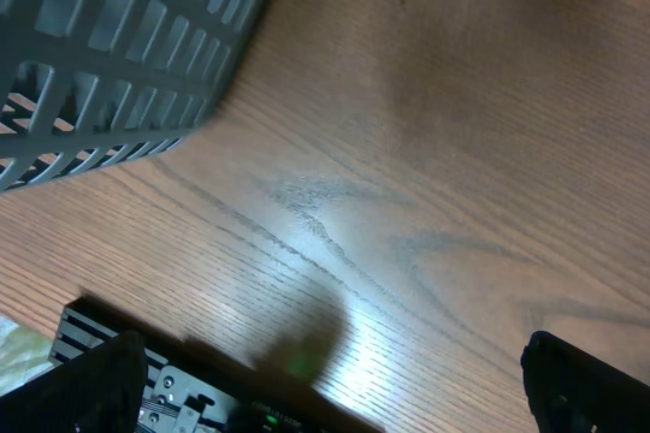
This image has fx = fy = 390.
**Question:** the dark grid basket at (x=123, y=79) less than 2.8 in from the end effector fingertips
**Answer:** Nope.

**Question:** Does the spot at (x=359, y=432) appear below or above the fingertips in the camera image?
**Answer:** Below.

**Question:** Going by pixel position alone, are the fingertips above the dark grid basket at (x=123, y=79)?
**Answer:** Nope.

